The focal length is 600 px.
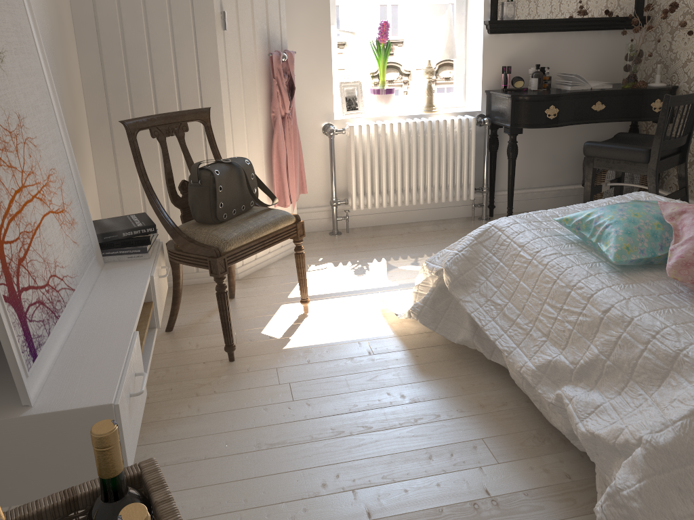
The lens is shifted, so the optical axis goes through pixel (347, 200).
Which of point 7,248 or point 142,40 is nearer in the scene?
point 7,248

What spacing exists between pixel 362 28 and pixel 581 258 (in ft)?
7.89

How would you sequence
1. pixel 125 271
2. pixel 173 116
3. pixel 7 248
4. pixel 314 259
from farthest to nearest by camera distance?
pixel 314 259 > pixel 173 116 > pixel 125 271 > pixel 7 248

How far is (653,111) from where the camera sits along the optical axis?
3567 millimetres

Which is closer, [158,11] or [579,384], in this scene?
[579,384]

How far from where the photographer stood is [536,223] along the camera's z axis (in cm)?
214

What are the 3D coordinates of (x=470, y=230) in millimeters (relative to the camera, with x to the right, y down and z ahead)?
(757, 189, 3680)

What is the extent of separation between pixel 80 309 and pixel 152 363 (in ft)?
2.13

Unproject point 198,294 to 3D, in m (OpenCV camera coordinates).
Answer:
(-0.72, 0.46, 2.88)

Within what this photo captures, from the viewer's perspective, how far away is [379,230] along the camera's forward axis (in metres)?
3.74

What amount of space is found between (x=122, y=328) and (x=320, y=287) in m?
1.41

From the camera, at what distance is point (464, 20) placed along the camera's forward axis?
3875 mm

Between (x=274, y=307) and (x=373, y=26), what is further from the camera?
(x=373, y=26)

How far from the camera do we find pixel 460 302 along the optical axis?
2095 mm

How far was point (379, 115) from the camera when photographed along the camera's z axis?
12.3ft

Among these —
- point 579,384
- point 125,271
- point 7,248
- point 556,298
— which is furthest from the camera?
point 125,271

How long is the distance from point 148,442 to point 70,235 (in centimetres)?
67

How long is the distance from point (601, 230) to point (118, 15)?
85.2 inches

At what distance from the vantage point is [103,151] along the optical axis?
109 inches

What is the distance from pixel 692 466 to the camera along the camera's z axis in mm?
1117

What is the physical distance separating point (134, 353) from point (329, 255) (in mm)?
1884

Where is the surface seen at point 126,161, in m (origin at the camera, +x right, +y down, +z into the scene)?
(-1.03, -0.18, 2.80)

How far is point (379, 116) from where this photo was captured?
12.1ft
